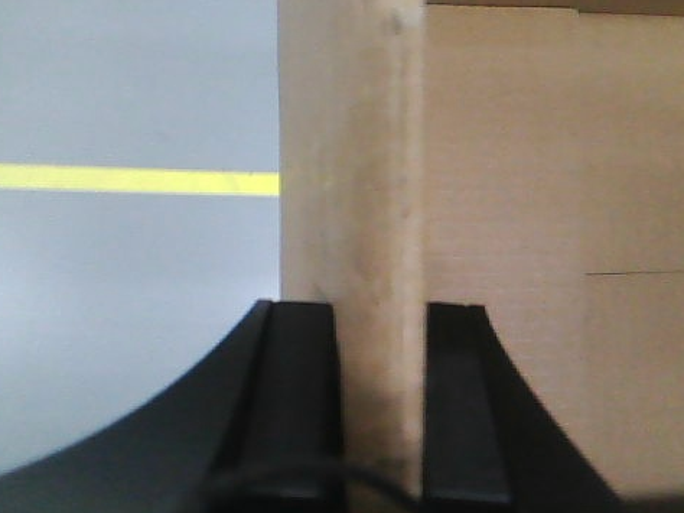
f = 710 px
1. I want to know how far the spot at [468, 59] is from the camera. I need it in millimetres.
~337 millimetres
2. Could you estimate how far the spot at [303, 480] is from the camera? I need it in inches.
~2.9 inches
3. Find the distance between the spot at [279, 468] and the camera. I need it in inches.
~2.9 inches
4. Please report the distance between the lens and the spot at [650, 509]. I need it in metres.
~0.349 metres
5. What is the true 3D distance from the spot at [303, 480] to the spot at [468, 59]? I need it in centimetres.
~29.5 centimetres
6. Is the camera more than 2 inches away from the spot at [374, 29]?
Yes
